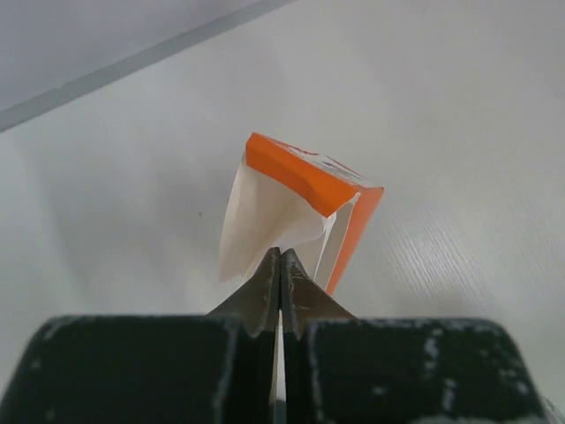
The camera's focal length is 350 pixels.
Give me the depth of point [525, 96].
381 mm

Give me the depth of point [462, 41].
387 mm

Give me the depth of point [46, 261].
372 mm

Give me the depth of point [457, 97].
382 mm

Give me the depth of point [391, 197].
373 mm

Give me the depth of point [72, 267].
372 mm

